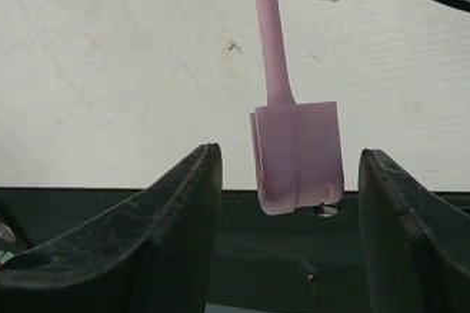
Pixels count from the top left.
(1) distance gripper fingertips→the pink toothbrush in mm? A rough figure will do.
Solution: 11 mm.
